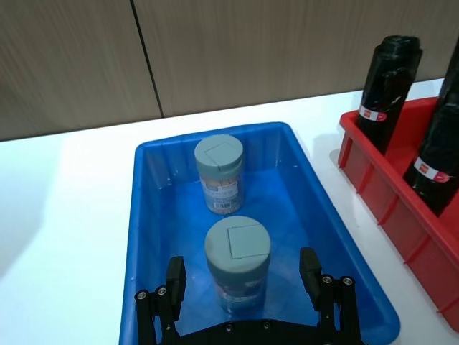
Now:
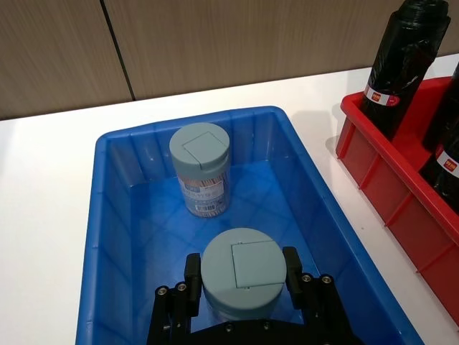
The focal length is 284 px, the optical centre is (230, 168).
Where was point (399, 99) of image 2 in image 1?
[386, 115]
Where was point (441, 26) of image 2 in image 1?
[414, 58]
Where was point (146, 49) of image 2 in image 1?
[175, 75]
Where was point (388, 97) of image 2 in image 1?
[377, 114]
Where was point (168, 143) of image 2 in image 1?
[193, 151]
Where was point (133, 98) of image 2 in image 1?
[162, 115]
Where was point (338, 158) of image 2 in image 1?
[340, 167]
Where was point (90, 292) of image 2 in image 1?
[134, 258]
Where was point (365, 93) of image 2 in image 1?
[359, 110]
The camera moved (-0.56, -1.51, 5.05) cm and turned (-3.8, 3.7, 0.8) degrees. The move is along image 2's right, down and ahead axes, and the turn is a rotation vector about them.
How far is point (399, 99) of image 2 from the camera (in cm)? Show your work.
Same point in image 1: (386, 115)
Lens distortion: small
Without the rotation = (386, 115) rotated by (3.8, -3.7, -0.8) degrees = (364, 95)
Parallax in x = 364 - 399 = -35 px
Pixels from centre = 364 - 230 = 134 px
Depth = (focal length * move right - pixels from centre * move ahead) / parallax = (284 * (-0.56) - 134 * 5.05) / (-35) = (-159.04 - 676.7) / (-35) = -835.74 / (-35) = 23.9 cm
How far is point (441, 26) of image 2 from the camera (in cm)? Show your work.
Same point in image 1: (414, 58)
Lens distortion: small
Without the rotation = (414, 58) rotated by (3.8, -3.7, -0.8) degrees = (392, 38)
Parallax in x = 392 - 441 = -49 px
Pixels from centre = 392 - 230 = 162 px
Depth = (focal length * move right - pixels from centre * move ahead) / parallax = (284 * (-0.56) - 162 * 5.05) / (-49) = (-159.04 - 818.1) / (-49) = -977.14 / (-49) = 19.9 cm
